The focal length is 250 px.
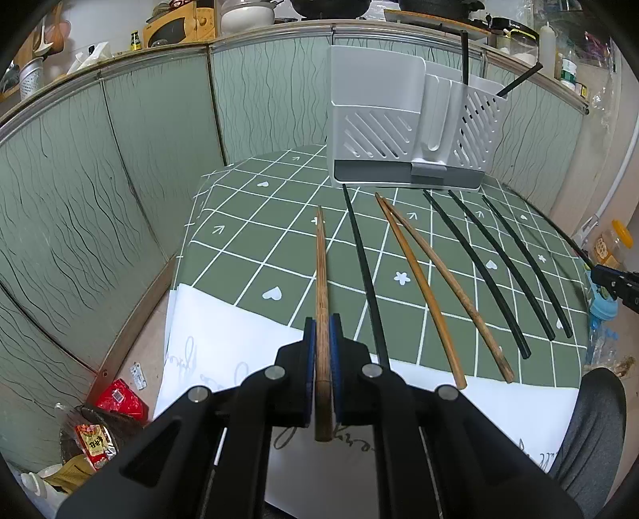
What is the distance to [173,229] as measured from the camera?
2.387ft

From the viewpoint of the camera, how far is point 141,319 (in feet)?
2.076

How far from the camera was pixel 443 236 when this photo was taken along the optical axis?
0.804 ft

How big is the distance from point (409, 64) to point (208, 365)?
1.176 ft

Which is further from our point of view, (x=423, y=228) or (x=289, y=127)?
(x=289, y=127)

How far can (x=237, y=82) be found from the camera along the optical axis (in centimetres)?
64.6

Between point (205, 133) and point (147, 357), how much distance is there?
806mm

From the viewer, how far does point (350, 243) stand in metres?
0.236

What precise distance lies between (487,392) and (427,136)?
0.943ft

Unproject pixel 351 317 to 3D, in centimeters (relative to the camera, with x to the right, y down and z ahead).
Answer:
(2.4, 3.9, 18.2)

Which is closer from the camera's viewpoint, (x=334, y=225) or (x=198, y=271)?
(x=198, y=271)

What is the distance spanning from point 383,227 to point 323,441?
0.213m

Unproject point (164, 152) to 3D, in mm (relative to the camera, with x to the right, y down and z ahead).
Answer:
(-484, -355, 592)

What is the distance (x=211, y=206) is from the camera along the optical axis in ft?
0.906

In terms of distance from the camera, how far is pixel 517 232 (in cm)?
25.7

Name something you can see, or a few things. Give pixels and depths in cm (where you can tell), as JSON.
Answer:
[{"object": "brown wooden chopstick", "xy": [320, 264]}, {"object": "white paper sheet", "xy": [223, 343], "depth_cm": 16.5}, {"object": "green checked tablecloth", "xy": [255, 224], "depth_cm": 25.9}, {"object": "white slotted utensil holder", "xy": [383, 132], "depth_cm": 25.7}]

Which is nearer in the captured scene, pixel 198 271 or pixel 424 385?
pixel 424 385

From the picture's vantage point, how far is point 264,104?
2.296 feet
